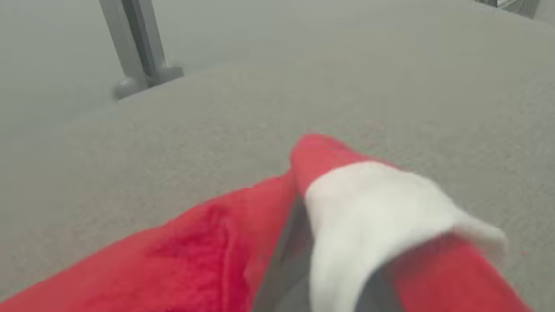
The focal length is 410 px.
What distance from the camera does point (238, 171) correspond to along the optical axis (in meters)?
0.28

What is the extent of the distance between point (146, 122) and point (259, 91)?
0.10 meters

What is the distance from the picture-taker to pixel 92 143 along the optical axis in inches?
13.09

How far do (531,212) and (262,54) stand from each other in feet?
0.98

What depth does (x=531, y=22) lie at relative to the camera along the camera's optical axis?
48.5cm

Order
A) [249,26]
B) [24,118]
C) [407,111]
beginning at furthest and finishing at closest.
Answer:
[249,26]
[24,118]
[407,111]

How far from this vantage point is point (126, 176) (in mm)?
293

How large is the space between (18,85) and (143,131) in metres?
0.35

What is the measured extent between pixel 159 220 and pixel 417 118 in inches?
8.00

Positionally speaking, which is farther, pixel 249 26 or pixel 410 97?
pixel 249 26

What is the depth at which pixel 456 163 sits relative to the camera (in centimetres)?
27.6

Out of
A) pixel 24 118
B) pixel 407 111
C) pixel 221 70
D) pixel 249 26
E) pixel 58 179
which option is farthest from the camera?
pixel 249 26

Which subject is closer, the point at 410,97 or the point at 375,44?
the point at 410,97

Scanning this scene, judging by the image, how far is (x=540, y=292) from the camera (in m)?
0.20

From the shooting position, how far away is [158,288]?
6.86 inches

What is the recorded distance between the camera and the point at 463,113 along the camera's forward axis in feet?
1.05

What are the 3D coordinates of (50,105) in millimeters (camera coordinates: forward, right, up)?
(623, -315, 71)

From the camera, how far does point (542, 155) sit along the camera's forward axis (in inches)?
10.95

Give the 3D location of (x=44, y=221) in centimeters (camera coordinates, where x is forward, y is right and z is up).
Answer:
(26.7, -14.0, -4.0)

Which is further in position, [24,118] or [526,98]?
[24,118]

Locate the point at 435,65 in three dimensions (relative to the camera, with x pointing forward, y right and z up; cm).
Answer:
(38.8, 15.4, 8.8)

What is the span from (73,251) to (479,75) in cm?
35.4

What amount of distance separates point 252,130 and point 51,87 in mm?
417
